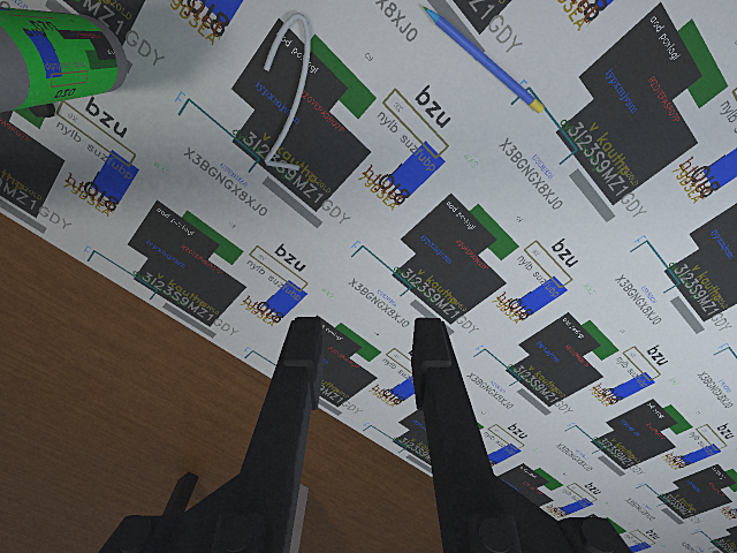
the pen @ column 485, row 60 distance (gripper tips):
302 mm
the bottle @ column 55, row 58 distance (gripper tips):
305 mm
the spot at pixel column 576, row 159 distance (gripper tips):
348 mm
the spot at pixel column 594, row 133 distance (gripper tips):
352 mm
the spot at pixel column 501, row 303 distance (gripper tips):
379 mm
